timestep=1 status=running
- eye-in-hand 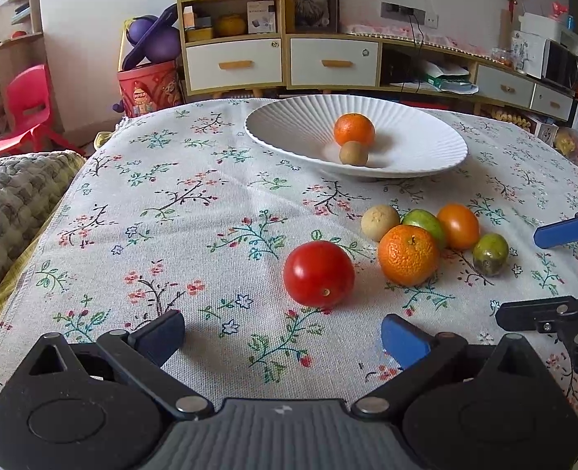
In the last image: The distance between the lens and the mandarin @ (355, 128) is 0.28m.
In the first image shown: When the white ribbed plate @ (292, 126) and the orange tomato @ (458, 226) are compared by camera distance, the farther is the white ribbed plate.
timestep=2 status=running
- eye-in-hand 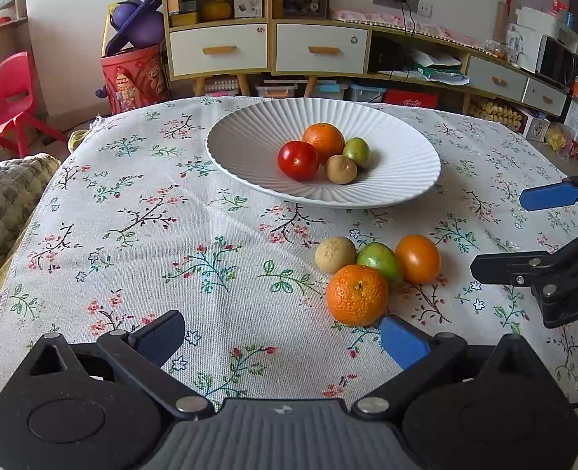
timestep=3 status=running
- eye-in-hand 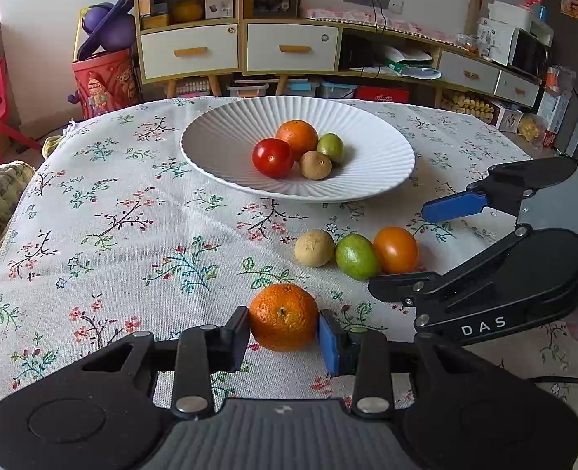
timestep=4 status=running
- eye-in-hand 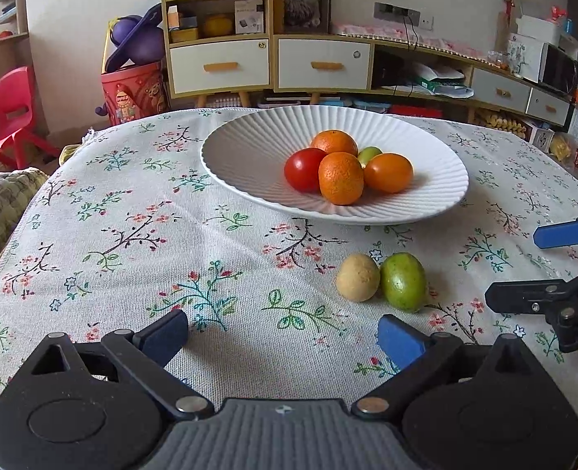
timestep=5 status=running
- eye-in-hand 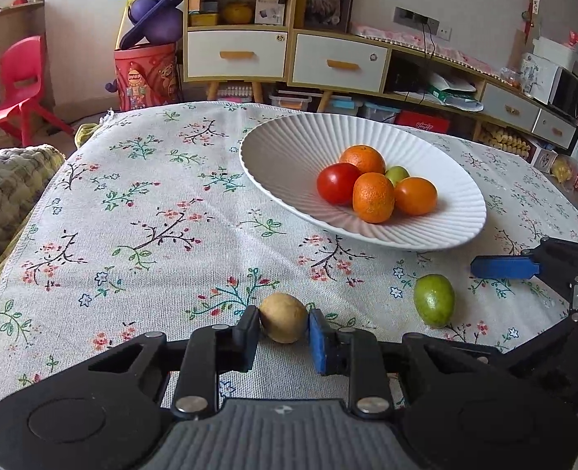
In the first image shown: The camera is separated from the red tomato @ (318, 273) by 0.15m.
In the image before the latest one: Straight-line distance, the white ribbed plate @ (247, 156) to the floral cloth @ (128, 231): 0.11m.
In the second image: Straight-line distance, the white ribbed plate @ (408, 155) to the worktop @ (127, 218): 0.26m.
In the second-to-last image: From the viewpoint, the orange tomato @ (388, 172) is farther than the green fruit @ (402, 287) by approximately 0.06m.
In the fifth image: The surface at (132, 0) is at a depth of 0.81m.
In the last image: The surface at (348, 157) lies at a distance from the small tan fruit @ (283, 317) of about 0.17m.
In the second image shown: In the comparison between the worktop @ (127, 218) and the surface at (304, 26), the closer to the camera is the worktop @ (127, 218).
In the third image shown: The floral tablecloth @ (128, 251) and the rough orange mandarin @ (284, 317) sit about 0.13m from each other.
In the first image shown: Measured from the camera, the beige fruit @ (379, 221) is 0.19m away.
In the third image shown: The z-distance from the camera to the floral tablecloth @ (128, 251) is 0.20m.
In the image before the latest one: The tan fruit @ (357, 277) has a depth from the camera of 0.15m.
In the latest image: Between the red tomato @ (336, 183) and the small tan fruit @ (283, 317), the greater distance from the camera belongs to the red tomato.
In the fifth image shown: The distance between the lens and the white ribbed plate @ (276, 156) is 0.26m.
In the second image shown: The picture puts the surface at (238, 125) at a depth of 0.29m.
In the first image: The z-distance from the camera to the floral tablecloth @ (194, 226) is 0.21m.
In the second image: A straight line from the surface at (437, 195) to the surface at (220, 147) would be 0.21m long.
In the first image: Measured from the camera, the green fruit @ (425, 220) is 0.19m away.
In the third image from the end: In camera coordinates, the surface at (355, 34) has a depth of 1.11m.
